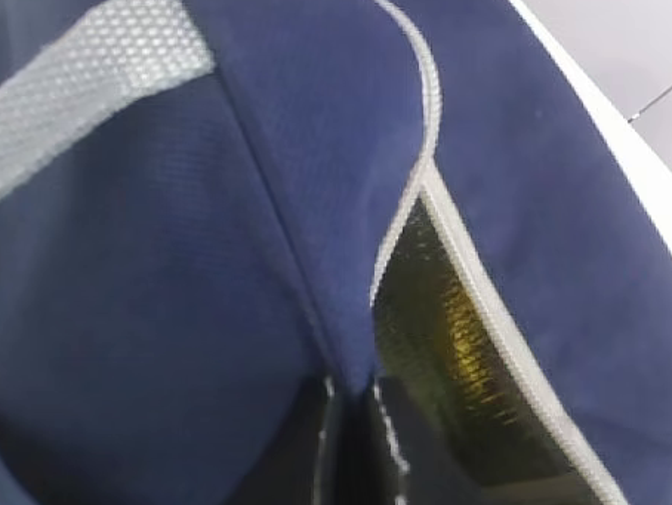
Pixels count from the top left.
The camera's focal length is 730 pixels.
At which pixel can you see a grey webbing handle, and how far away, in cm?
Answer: 30,114, 11cm
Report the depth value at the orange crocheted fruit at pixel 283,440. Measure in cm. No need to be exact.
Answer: I can't find the orange crocheted fruit in this picture.
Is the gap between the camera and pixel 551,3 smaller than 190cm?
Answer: yes
